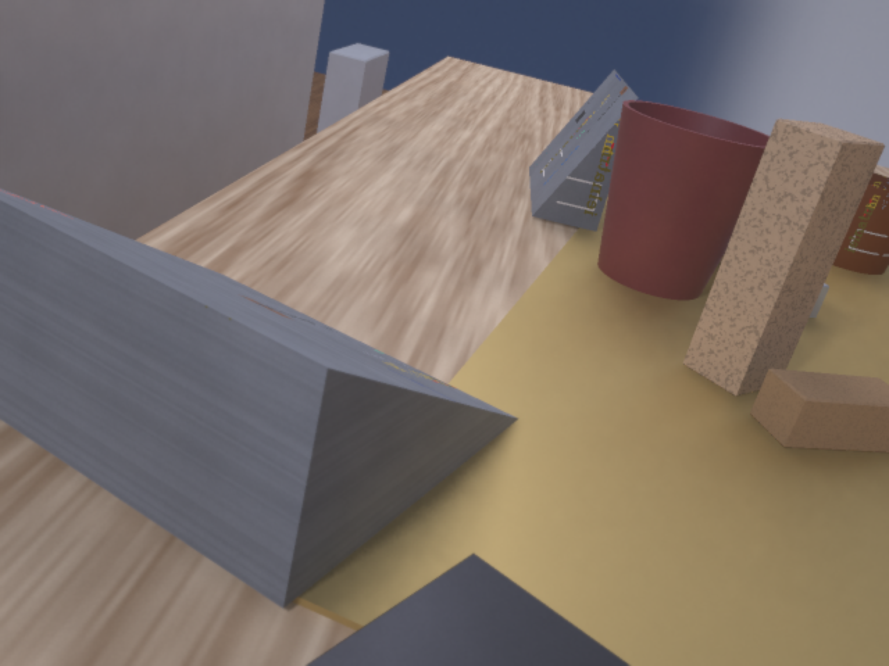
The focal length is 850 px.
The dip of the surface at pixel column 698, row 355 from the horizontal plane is 90 deg.
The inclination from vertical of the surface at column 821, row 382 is 90 deg.
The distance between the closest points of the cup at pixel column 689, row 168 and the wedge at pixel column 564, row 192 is 3 cm.
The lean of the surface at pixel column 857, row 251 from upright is 4 deg.
